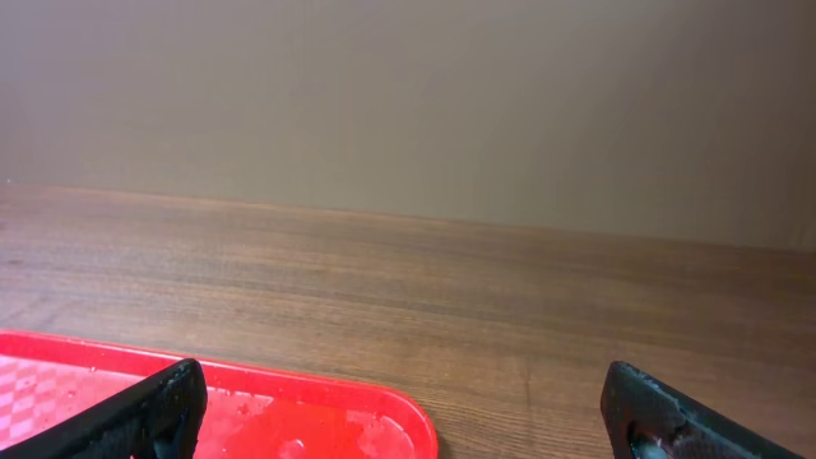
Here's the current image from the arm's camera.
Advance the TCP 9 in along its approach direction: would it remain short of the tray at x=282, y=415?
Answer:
no
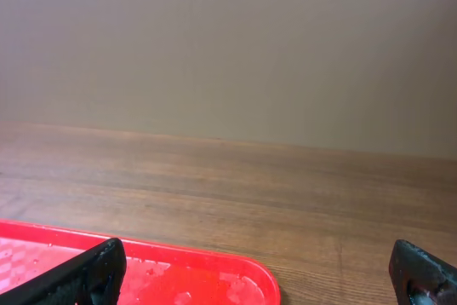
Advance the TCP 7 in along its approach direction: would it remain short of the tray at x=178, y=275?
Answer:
no
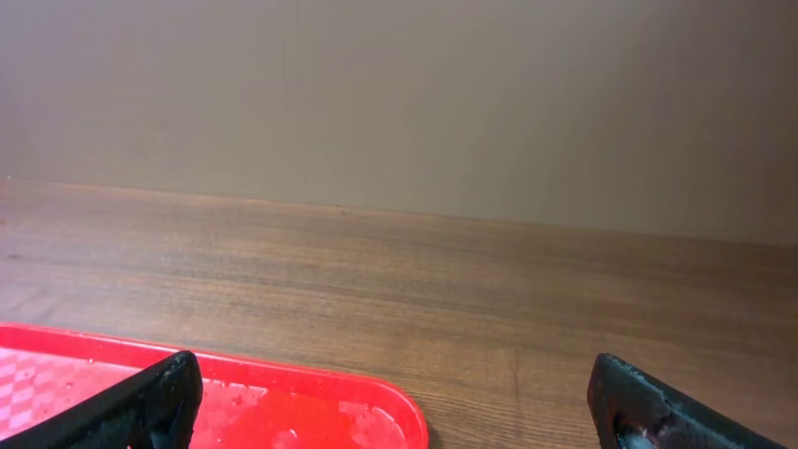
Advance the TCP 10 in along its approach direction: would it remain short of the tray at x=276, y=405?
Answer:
no
